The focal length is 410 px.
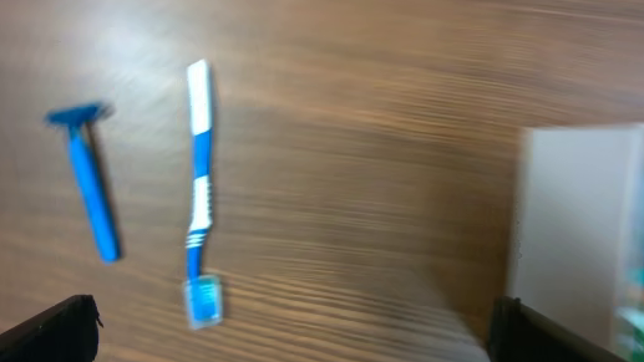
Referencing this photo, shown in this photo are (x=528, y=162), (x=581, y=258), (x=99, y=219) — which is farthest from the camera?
(x=528, y=162)

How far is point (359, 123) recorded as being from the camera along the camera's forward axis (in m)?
0.29

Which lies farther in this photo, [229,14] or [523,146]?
[523,146]

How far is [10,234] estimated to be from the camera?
282mm

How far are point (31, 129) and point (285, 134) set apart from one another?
0.18 metres

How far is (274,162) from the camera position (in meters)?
0.29

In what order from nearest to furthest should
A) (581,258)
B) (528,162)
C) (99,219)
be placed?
(581,258)
(99,219)
(528,162)

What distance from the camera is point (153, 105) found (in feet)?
0.92

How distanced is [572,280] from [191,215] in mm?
246

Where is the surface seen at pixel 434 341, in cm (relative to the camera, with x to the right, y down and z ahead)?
(8.4, 12.1, 31.1)

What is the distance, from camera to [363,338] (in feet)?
1.01

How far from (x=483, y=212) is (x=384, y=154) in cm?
8.5

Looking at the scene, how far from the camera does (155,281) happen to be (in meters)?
0.29

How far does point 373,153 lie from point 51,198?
23.6 centimetres

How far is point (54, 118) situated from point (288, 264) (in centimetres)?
19.6

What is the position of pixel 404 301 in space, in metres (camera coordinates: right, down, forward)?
(0.060, 0.090, 0.306)

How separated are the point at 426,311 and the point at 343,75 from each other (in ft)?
0.60

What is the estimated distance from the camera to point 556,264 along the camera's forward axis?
0.851 feet

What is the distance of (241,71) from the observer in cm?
28.1

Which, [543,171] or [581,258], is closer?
[581,258]

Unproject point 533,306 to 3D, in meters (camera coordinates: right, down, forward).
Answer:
(0.142, 0.084, 0.282)

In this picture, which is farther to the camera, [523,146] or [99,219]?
[523,146]

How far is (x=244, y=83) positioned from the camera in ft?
0.92
